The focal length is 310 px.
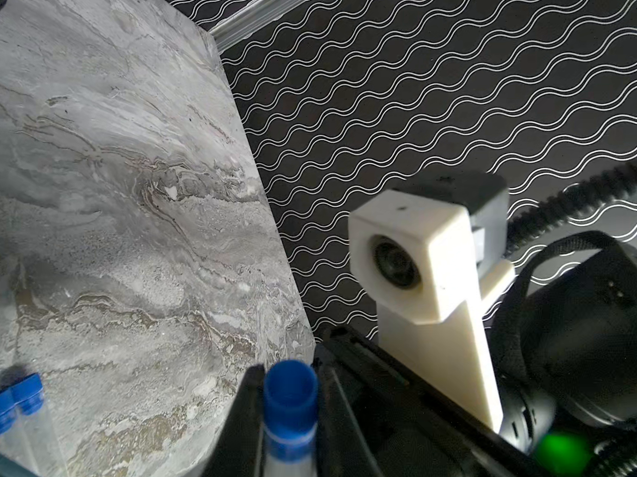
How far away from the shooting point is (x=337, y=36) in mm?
615

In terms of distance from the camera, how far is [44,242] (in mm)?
219

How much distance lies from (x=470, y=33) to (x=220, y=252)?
57.2cm

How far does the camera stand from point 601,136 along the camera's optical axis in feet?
1.787

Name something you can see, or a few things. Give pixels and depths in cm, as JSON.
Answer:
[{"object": "test tubes", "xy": [289, 427], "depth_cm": 7.7}]

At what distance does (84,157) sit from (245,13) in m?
0.530

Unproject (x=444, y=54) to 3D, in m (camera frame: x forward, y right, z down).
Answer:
(0.577, 0.235, -0.326)

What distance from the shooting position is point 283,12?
0.631 meters

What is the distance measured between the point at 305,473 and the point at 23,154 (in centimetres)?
28.6

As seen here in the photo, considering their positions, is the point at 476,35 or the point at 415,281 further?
the point at 476,35

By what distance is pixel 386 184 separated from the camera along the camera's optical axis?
64.0 cm

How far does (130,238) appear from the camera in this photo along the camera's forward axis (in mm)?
296

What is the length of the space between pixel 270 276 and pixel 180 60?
0.378 m

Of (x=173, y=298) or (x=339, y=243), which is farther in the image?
(x=339, y=243)

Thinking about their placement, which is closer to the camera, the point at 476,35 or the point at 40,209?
the point at 40,209

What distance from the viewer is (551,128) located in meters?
0.558

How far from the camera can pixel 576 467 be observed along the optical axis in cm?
17.2

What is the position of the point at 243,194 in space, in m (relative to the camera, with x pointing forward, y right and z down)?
(0.558, -0.140, -0.077)
